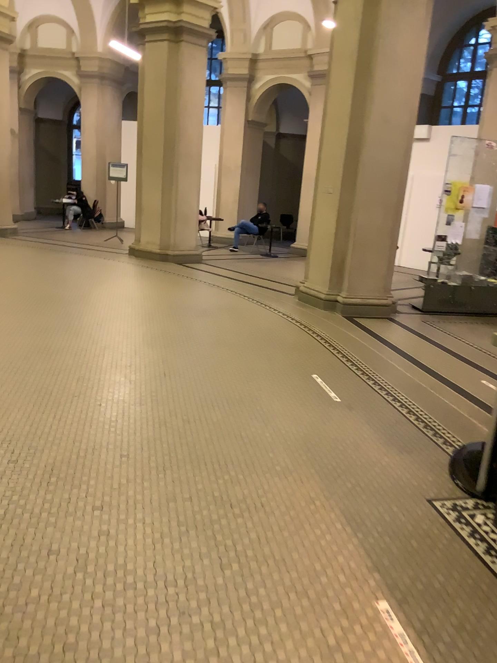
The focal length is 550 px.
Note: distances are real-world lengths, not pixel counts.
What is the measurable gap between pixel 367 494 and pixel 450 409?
163 centimetres

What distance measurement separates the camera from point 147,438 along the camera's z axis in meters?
3.36

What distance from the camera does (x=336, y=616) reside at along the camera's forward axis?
2084 mm

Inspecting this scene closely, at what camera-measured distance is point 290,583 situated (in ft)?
7.36

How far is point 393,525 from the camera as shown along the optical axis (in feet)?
8.82

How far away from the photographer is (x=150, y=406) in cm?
381

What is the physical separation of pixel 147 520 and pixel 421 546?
1275 mm

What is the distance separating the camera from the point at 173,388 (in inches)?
164

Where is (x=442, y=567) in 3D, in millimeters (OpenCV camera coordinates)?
(855, 1064, 2416)

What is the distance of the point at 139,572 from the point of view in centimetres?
222

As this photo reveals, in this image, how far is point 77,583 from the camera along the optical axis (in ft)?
7.02

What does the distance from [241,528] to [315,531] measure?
354 mm

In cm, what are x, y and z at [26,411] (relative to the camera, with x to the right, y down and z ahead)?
(-144, 57, 358)

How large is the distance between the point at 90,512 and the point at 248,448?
3.52 ft

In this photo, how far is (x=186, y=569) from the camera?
2.26 metres

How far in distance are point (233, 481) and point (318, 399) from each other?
4.72ft

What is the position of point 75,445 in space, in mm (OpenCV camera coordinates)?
(-997, 701, 3189)
